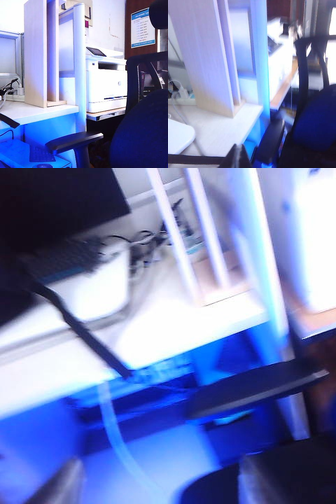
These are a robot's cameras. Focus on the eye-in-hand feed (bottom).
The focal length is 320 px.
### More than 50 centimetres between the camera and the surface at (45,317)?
Yep.

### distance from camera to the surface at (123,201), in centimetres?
~92.5 centimetres.

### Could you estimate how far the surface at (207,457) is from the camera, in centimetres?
~124.7 centimetres.

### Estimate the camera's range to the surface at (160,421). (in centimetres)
~149.1 centimetres.

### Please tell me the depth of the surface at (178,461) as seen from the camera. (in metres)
~1.289 metres.

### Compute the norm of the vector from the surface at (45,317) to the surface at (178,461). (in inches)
~32.3 inches.

